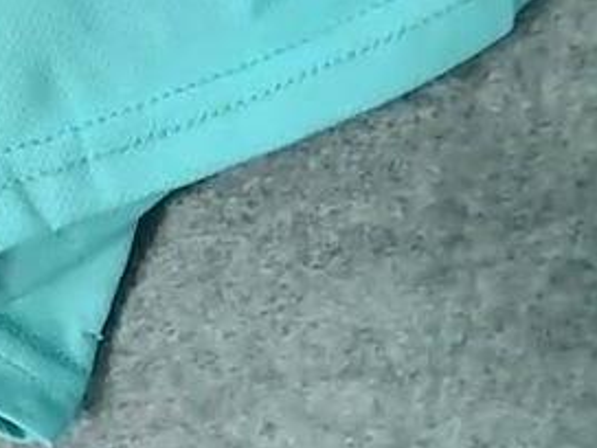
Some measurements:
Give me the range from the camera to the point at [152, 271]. 22.2 cm
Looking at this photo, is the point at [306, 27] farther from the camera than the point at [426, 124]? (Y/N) N
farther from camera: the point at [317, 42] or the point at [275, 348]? The point at [275, 348]
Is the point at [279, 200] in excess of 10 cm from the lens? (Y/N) Y
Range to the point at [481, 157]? 21.1 cm
